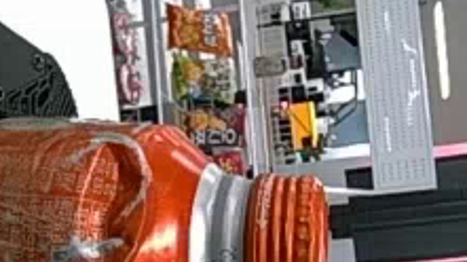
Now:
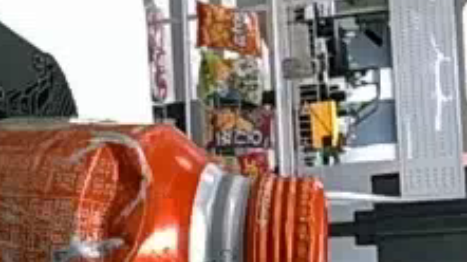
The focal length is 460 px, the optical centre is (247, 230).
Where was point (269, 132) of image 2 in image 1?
[242, 130]
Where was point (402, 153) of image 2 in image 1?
[374, 148]
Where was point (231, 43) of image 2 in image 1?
[202, 44]
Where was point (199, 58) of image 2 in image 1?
[171, 59]
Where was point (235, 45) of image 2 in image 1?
[206, 46]
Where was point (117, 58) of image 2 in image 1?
[80, 56]
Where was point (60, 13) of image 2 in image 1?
[18, 12]
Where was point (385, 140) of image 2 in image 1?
[364, 139]
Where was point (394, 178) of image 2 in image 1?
[367, 172]
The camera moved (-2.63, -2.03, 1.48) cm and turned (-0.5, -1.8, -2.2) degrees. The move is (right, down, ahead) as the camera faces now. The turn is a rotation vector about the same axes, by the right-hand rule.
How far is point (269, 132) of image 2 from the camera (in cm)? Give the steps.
Match in image 1: (242, 130)
Lens distortion: small
Without the rotation = (242, 130) rotated by (0.5, 1.8, 2.2) degrees = (260, 126)
Shift in x = 260 − 269 = -9 px, too small to triangulate
Depth ≈ 154.2 cm
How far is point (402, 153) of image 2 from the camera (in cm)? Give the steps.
Match in image 1: (374, 148)
Lens distortion: small
Without the rotation = (374, 148) rotated by (0.5, 1.8, 2.2) degrees = (393, 148)
Shift in x = 393 − 402 = -9 px, too small to triangulate
Depth ≈ 146.5 cm
